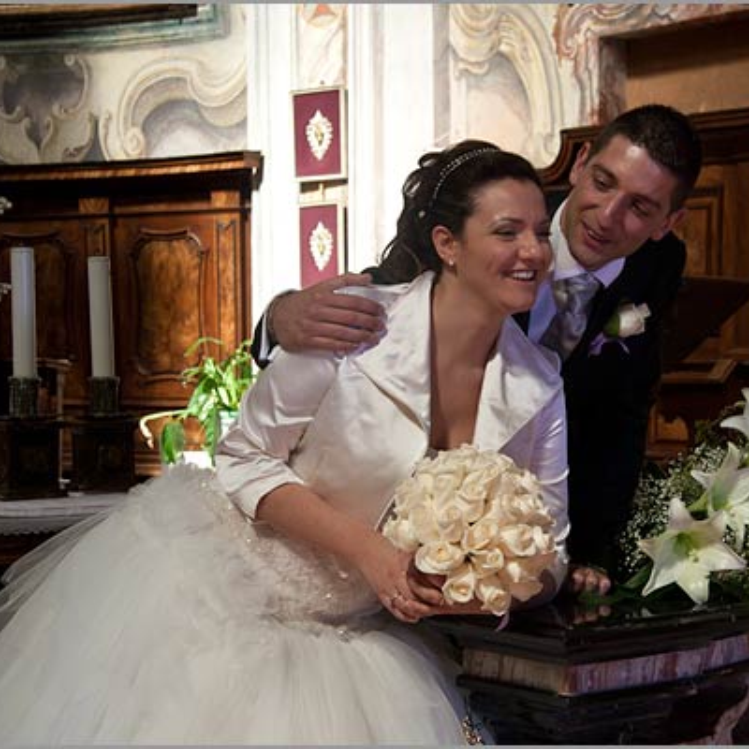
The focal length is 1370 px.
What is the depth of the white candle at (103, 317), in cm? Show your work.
Edge pixels: (98, 255), (103, 378)
True span ≈ 32.7 cm
Apparent span = sqrt((103 - 98)^2 + (378 - 255)^2) = 123 px
Depth = focal length * true span / apparent span = 1370 * 32.7 / 123 = 364.2 cm
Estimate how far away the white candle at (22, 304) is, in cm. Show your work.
Edge pixels: (22, 246), (25, 378)
True span ≈ 34.4 cm
Apparent span = sqrt((25 - 22)^2 + (378 - 246)^2) = 132 px
Depth = focal length * true span / apparent span = 1370 * 34.4 / 132 = 357.0 cm
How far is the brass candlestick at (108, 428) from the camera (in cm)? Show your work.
Edge pixels: (104, 377), (102, 492)
True span ≈ 31.6 cm
Apparent span = sqrt((104 - 102)^2 + (492 - 377)^2) = 115 px
Depth = focal length * true span / apparent span = 1370 * 31.6 / 115 = 376.5 cm
